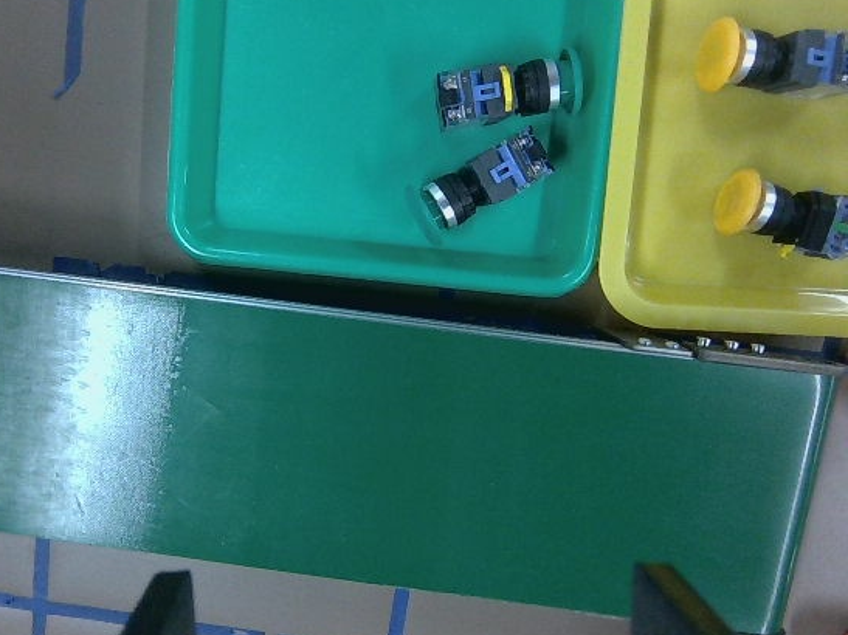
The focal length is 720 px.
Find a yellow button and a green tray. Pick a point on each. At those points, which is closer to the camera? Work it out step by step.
Yellow button: pixel (718, 56), depth ≈ 39.3 cm
Green tray: pixel (309, 141), depth ≈ 43.4 cm
Depths: 39.3 < 43.4
Closer: yellow button
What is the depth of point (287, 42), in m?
0.425
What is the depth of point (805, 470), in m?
0.385
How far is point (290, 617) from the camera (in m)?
0.489
